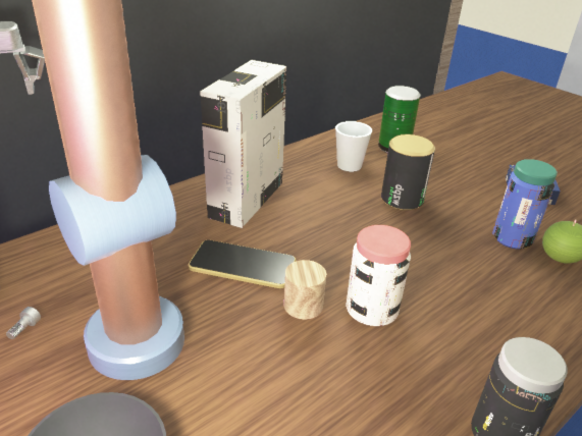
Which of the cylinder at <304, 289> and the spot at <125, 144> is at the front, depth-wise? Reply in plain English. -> Looks like the spot at <125, 144>.
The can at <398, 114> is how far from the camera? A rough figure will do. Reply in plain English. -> Somewhere near 1.04 metres.
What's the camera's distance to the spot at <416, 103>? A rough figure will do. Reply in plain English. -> Maybe 1.03 metres.
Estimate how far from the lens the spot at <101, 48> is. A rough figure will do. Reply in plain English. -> Estimated at 0.42 metres.
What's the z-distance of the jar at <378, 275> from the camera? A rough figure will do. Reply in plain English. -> 0.63 metres, roughly.
